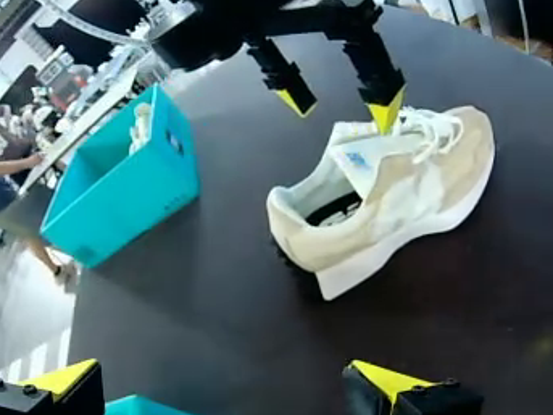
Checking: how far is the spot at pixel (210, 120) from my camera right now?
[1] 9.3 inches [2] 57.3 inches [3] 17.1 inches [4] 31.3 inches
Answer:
4
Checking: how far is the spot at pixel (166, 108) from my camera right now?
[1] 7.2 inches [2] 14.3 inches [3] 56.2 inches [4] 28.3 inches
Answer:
4
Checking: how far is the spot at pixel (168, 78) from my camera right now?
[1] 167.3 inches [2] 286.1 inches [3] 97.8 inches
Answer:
3
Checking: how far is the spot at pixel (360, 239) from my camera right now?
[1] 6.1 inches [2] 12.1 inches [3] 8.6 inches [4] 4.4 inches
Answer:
2
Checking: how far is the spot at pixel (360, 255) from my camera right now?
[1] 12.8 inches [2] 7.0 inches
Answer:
1
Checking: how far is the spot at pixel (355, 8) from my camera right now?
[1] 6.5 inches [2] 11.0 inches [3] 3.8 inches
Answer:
1
